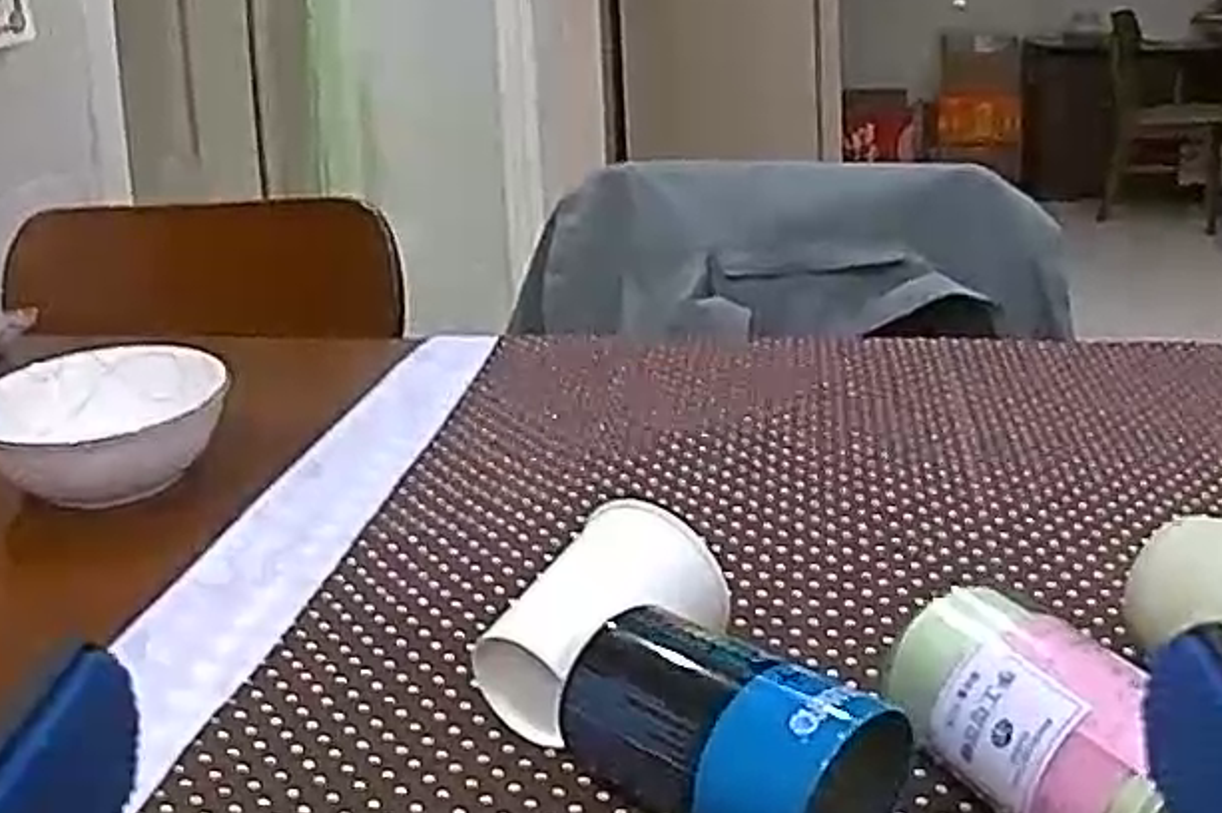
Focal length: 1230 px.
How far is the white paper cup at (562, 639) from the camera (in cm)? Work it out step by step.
True span ≈ 10.6 cm
Edges: (483, 697), (702, 540)
Span in pixels = √((702 − 483)² + (697 − 540)²) = 269 px
Depth = focal length × true span ÷ span in pixels = 1230 × 10.6 ÷ 269 = 48.5 cm
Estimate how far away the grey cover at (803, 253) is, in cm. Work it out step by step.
True span ≈ 49.3 cm
Edges: (537, 253), (1063, 253)
Span in pixels = 1063 − 537 = 526 px
Depth = focal length × true span ÷ span in pixels = 1230 × 49.3 ÷ 526 = 115.3 cm
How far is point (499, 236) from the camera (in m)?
2.608
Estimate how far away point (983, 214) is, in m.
1.108
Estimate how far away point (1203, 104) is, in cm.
449.1
